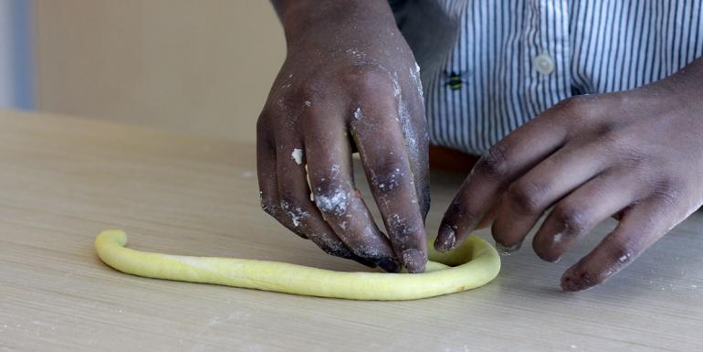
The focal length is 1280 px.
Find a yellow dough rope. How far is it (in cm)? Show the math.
Pixel: (311, 279)
Edge pixels: (98, 254), (495, 276)
Apparent span = √((495 − 98)² + (276 − 254)²) = 398 px
True span ≈ 22.0 cm
Depth = focal length × true span ÷ apparent span = 1280 × 22.0 ÷ 398 = 70.8 cm
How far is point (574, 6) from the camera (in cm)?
85.2
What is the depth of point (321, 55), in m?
0.724
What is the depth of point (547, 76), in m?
0.871
